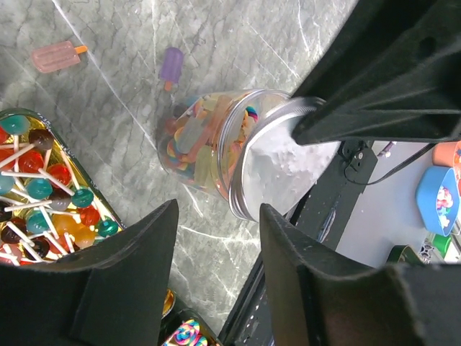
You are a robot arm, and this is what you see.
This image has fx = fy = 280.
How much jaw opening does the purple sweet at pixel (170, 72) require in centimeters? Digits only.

1.6

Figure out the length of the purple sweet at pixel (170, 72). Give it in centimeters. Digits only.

3.6

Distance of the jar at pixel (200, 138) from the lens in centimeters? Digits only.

19.0

